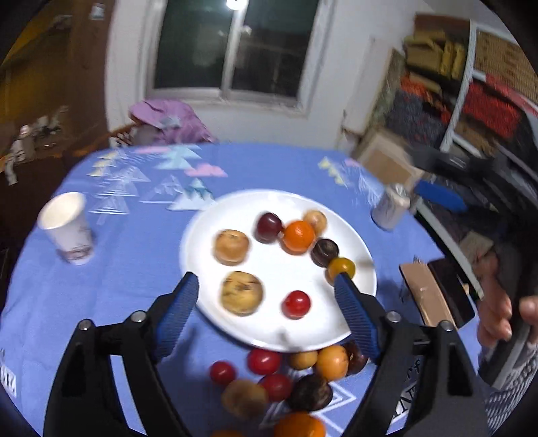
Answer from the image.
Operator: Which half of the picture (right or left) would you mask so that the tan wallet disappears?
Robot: right
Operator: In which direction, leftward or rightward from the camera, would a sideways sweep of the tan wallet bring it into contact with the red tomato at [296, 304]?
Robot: leftward
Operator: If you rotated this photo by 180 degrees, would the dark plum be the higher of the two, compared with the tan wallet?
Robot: no
